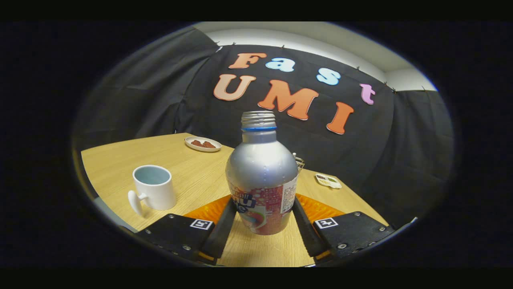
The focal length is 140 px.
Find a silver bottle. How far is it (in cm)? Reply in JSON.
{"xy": [261, 165], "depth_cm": 9.2}
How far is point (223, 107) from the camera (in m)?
0.877
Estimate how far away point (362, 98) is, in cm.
69.9
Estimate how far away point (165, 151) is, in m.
0.408
